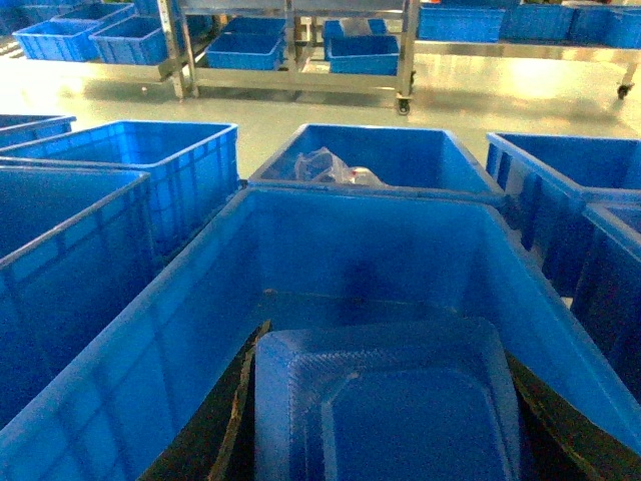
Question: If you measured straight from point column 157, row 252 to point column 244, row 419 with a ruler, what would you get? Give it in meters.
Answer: 0.613

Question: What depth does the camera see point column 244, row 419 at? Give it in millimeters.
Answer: 68

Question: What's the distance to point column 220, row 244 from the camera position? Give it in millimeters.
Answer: 425

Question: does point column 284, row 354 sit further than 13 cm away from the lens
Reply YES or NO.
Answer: NO

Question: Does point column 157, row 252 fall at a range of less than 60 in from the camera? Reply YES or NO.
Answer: YES

